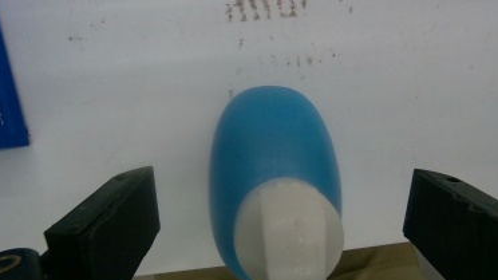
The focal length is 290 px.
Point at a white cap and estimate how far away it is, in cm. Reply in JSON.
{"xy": [288, 231], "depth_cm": 7.9}
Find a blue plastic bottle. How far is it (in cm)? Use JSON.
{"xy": [273, 169], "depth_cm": 9.9}
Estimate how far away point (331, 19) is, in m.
0.257
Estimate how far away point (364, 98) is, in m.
0.269
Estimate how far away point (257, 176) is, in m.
0.099
